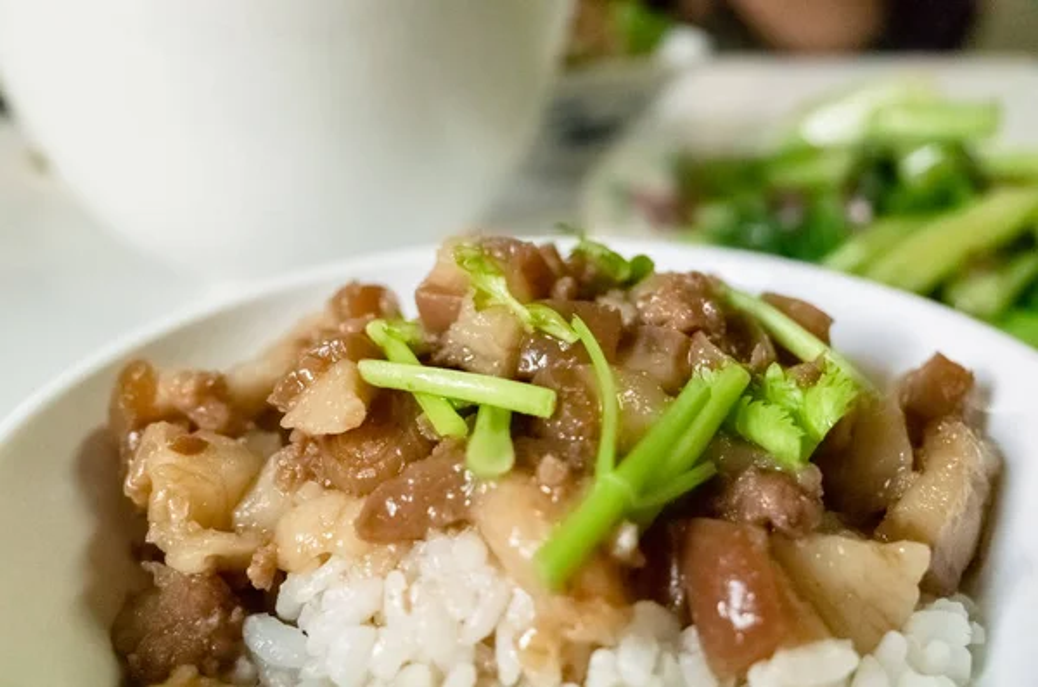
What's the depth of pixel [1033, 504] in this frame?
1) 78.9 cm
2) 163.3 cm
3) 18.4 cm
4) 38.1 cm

3)

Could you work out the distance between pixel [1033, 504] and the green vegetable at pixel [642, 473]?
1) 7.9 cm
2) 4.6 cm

2)

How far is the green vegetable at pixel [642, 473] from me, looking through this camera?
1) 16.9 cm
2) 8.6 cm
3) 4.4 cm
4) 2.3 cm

1)

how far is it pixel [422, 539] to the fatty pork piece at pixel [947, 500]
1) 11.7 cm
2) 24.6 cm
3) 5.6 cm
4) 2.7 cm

3)

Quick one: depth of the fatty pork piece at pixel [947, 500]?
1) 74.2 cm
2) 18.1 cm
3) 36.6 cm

2)

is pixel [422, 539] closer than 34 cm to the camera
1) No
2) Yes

2)

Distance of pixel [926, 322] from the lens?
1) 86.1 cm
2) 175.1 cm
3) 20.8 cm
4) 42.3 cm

3)

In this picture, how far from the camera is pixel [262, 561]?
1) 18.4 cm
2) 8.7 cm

1)

